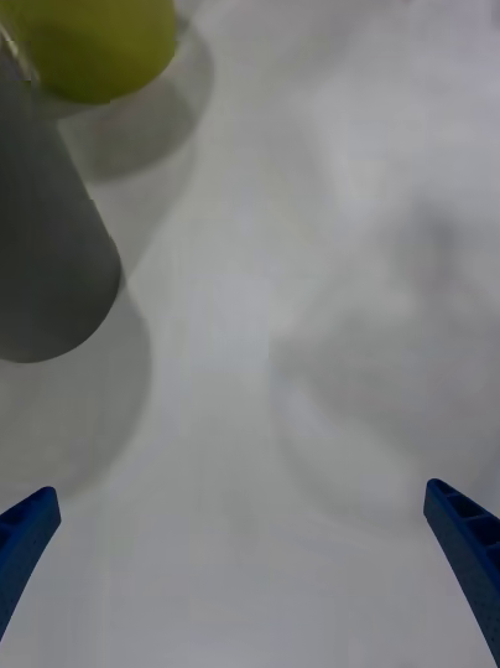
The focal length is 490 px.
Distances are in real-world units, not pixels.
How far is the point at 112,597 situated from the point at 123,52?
472mm

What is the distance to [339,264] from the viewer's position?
0.418 meters

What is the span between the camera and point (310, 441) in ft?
1.226

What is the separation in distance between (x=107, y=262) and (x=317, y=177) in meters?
0.201

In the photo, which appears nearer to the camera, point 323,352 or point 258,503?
point 258,503

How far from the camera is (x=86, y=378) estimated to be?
1.348 ft

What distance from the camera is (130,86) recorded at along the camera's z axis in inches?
19.48

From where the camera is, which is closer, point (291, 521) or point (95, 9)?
point (291, 521)

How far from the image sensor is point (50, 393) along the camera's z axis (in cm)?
41.1

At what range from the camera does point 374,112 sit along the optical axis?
0.463 m

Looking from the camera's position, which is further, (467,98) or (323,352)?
(467,98)

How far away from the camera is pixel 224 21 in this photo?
0.517 metres

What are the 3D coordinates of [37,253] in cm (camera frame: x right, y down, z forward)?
(-13.2, -5.0, 30.4)

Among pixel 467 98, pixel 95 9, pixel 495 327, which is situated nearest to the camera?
pixel 495 327

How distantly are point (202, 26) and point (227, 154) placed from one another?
16.1 cm

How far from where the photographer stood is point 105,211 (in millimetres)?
461

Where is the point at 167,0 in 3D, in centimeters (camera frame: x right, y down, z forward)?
(-7.8, -31.6, 47.5)

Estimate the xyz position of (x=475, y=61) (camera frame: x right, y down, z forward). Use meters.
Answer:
(0.212, -0.255, 0.467)

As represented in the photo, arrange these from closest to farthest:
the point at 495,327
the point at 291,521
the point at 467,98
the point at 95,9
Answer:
the point at 291,521
the point at 495,327
the point at 95,9
the point at 467,98

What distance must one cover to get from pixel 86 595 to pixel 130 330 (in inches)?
8.37

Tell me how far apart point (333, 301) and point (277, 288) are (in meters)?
0.048

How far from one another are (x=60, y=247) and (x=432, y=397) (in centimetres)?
29.3

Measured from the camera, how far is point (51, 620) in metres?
0.354
